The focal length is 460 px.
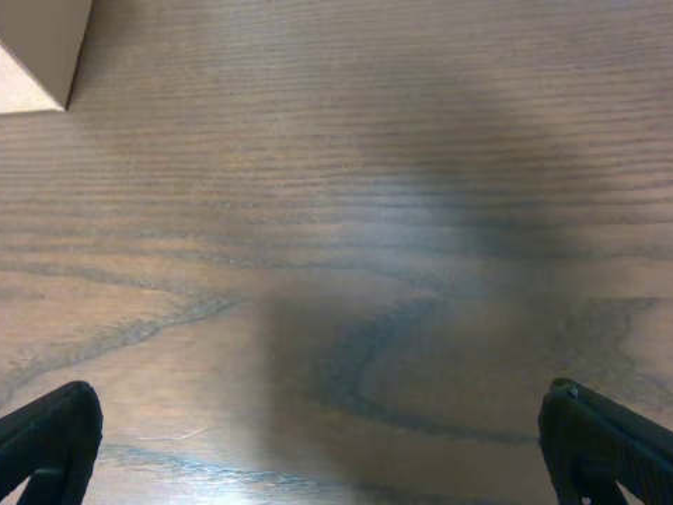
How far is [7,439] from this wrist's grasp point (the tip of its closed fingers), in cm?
5.4

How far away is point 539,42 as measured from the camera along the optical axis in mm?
225

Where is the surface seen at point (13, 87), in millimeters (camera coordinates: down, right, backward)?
(-78, -154, -207)

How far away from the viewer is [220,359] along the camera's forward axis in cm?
17.7

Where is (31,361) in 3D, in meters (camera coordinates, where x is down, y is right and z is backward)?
(0.045, -0.126, -0.180)

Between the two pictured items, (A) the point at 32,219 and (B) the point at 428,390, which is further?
(A) the point at 32,219

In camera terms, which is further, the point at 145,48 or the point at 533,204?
the point at 145,48

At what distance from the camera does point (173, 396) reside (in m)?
0.17

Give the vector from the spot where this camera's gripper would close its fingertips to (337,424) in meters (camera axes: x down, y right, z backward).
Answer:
(0.028, 0.005, -0.072)

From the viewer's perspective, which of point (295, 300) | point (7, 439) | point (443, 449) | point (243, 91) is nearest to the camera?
point (7, 439)

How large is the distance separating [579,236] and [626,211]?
0.076 feet

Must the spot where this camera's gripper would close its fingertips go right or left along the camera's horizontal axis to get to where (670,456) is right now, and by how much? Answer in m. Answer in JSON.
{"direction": "right", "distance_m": 0.053}

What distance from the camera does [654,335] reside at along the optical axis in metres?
0.17

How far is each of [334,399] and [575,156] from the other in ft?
0.48

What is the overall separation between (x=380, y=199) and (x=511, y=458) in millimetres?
110

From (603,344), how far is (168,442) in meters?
0.17

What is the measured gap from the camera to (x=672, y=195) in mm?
193

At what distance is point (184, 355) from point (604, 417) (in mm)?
146

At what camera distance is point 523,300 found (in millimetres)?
180

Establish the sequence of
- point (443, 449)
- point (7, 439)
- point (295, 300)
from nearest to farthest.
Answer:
point (7, 439) → point (443, 449) → point (295, 300)

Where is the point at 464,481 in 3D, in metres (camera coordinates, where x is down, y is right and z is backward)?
(0.079, 0.044, -0.158)

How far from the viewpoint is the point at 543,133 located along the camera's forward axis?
206 millimetres

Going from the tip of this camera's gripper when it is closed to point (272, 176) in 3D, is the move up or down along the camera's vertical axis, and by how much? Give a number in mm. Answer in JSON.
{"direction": "up", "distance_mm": 69}

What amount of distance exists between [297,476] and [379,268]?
8.4 centimetres

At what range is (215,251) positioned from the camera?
0.635 feet

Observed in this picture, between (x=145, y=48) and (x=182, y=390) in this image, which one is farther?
(x=145, y=48)

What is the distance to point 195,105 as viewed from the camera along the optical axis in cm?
22.2
